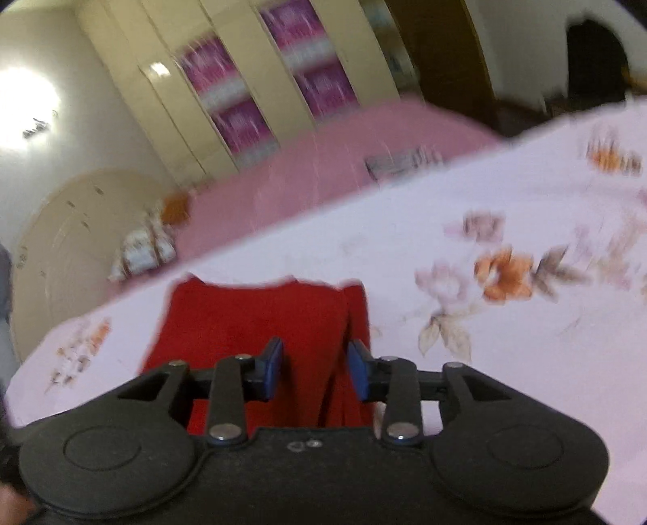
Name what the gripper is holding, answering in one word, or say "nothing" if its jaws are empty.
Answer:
Nothing
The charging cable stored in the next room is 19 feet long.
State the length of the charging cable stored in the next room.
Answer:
19 feet
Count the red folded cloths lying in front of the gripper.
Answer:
There is one red folded cloth.
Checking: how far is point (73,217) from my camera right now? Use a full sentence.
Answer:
The depth of point (73,217) is 4.1 feet.
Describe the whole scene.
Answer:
A black gripper with two blue-tipped fingers faces a folded red cloth on a white surface covered in a floral print. Behind it are a pink-covered bed with a rounded cream headboard and a tall cream wardrobe with purple panels. A bright light shines on the wall at the left, and a dark chair stands at the upper right.
